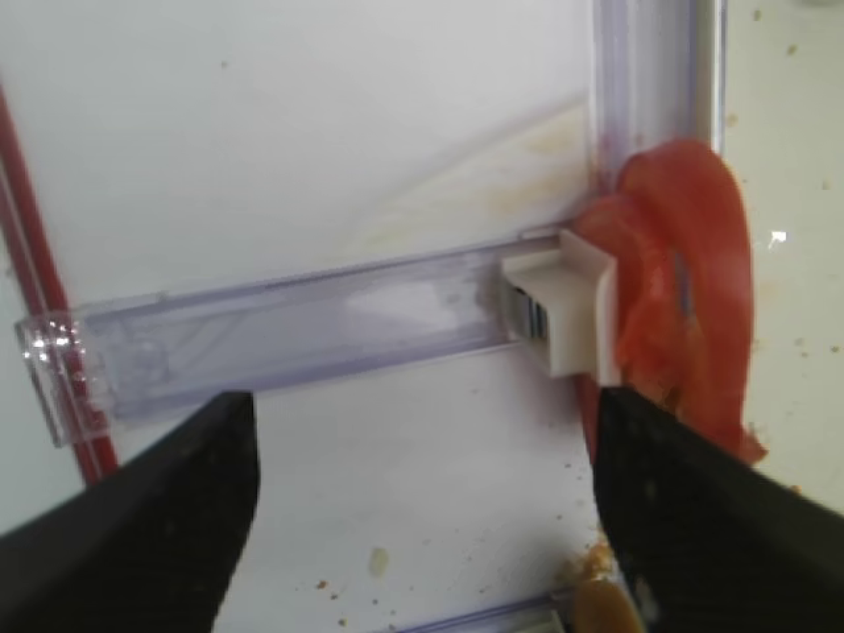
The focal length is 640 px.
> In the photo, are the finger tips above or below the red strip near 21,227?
Below
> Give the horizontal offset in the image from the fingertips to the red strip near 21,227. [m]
Left: 0.108m
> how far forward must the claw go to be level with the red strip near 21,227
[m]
0.066m
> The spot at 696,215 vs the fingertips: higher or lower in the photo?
Higher
